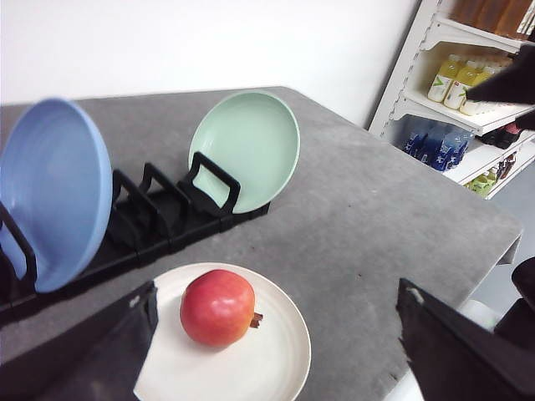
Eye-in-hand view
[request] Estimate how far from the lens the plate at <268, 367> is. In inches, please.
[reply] 16.5in
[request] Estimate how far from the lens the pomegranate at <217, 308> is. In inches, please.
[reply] 15.0in
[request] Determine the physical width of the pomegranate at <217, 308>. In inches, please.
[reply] 3.0in
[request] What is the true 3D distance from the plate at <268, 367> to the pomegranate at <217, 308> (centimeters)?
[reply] 9.9cm
